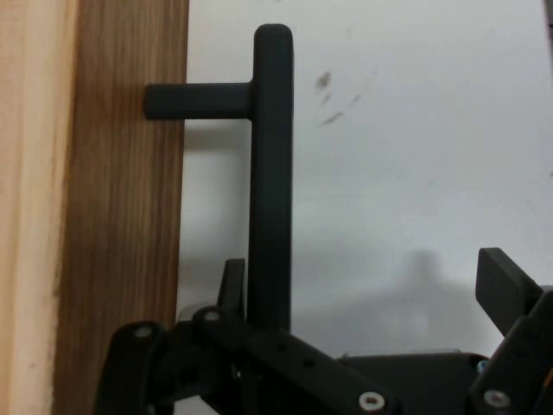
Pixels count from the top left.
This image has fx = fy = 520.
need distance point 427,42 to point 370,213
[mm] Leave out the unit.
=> 87
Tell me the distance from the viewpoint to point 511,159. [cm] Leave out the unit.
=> 23.7
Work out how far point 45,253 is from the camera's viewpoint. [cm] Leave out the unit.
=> 11.5
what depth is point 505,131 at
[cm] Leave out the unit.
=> 23.9
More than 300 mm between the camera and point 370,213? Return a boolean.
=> false
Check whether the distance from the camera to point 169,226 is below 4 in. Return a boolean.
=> false
